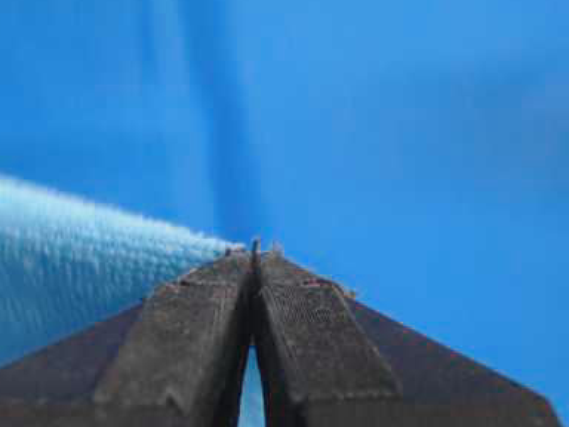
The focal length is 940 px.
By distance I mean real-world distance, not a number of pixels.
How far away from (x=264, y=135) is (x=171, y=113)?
1.37 inches

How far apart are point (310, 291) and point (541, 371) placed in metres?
0.21

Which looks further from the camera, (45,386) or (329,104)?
(329,104)

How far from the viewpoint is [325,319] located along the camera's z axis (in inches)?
4.17

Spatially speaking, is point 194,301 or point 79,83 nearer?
point 194,301

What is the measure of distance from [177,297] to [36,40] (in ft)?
0.87

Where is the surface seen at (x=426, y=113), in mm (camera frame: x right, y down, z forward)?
(52, -36, 348)

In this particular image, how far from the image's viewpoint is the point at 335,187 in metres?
0.33

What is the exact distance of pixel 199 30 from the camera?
0.36m

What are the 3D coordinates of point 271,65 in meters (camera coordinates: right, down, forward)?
(-0.005, -0.055, 0.354)

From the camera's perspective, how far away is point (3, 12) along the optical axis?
36.0 cm

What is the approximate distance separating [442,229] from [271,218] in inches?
2.33

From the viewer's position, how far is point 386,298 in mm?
315

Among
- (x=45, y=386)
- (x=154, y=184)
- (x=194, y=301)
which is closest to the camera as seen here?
(x=45, y=386)

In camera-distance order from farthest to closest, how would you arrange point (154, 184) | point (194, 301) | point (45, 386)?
point (154, 184) > point (194, 301) > point (45, 386)

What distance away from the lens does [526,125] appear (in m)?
0.35

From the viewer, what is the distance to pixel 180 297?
0.12m

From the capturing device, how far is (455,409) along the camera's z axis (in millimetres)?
75

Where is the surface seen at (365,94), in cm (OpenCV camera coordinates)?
(3.0, -4.4, 35.0)

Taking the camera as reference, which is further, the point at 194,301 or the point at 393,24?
the point at 393,24

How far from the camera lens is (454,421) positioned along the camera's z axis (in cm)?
7.3

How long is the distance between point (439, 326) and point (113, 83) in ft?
0.48

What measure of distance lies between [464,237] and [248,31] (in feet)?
0.37
